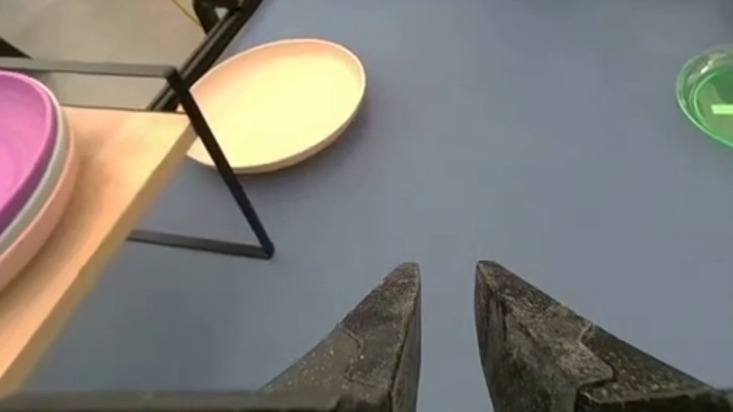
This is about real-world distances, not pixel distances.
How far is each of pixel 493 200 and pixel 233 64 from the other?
34.0 cm

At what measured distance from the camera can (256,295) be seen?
1.336ft

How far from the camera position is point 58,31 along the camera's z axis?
9.602 feet

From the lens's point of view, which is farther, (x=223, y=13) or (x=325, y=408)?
(x=223, y=13)

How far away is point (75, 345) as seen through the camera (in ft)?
1.36

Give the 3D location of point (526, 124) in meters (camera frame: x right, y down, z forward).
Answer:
(0.151, -0.077, 0.464)

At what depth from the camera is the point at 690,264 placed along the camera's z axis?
34.1 centimetres

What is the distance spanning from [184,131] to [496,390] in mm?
279

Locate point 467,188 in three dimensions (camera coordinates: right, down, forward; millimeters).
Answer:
(87, -15, 431)

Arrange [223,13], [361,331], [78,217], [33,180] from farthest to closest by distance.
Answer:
[223,13]
[78,217]
[33,180]
[361,331]

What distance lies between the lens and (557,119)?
0.46 meters

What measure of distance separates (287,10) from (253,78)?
176mm

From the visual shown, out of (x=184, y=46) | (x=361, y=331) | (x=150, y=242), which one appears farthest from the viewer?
(x=184, y=46)

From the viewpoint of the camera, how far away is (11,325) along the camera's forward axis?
249mm

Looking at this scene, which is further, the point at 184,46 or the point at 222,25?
the point at 184,46

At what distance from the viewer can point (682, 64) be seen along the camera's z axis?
0.47 meters

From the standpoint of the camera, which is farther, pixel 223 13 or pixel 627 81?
pixel 223 13

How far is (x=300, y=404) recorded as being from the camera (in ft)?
0.12

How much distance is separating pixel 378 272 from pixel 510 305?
1.043 feet

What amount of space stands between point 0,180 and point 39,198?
5.3cm

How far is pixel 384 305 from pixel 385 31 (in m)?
0.58

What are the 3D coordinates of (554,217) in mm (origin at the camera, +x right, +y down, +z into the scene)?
(150, 9, 392)

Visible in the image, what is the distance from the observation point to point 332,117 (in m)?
0.51
